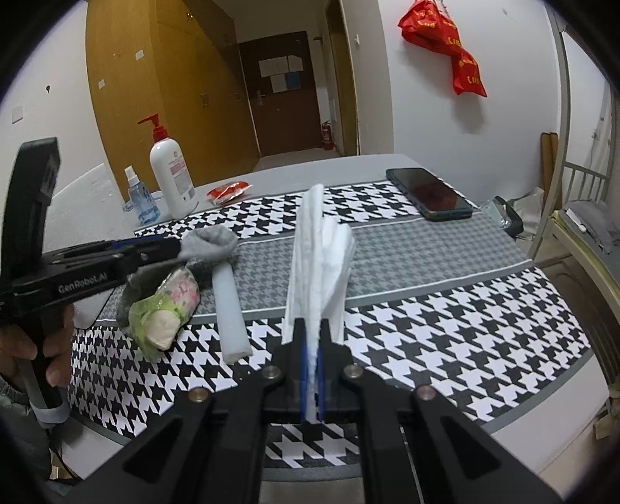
**Question:** Distance between the folded white sheet near x=318, y=264 and the houndstooth mat near x=446, y=310 please
Report lengths in centimeters. Roughly is fine. Say it as you would aloud.
**Answer:** Twelve centimetres

**Question:** The pump bottle near x=171, y=175 from the white foam stick near x=231, y=310, distance, in centimeters? Roughly is fine. Say it as you would aloud.
**Answer:** Twenty-nine centimetres

**Question:** How much more distant from the viewpoint is the spot at pixel x=229, y=78 than the white foam stick near x=231, y=310, in centimeters? Roughly is fine. Say it as you would aloud.
**Answer:** One hundred ninety-one centimetres

**Question:** What distance separates the folded white sheet near x=318, y=264 from the camera, in centimeters? Roughly is fine. Say it as you would aloud.
**Answer:** Eleven centimetres

